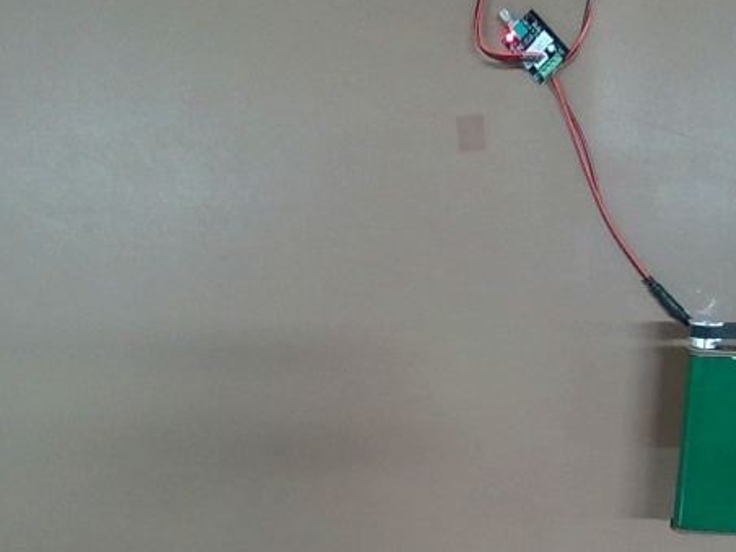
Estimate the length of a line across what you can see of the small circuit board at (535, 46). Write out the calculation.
True size ≈ 6.6 cm
Opposite edges: (503, 9), (555, 69)
Size in the image = sqrt((555 - 503)^2 + (69 - 9)^2) = 79 px
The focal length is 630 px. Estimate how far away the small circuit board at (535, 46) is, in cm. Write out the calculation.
Depth = focal length * true size / size in the image = 630 * 6.6 / 79 = 52.6 cm
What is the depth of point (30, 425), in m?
0.627
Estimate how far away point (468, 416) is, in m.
0.595
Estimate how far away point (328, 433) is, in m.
0.608
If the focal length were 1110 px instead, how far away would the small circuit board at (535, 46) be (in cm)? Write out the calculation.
Depth = focal length * true size / size in the image = 1110 * 6.6 / 79 = 92.7 cm
